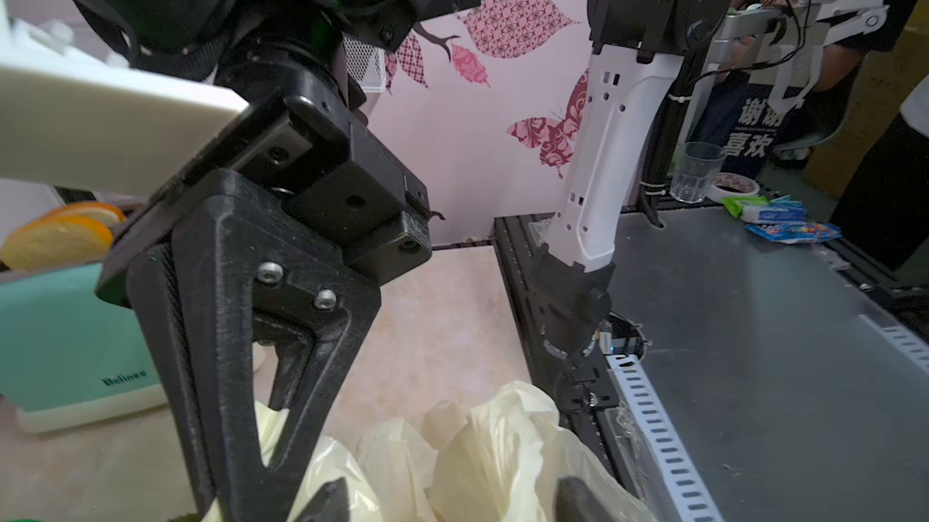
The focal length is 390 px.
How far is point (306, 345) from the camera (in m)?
0.139
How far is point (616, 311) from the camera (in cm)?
57.2
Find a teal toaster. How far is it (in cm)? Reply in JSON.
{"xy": [53, 345], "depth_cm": 42.0}
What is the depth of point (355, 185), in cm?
12.0
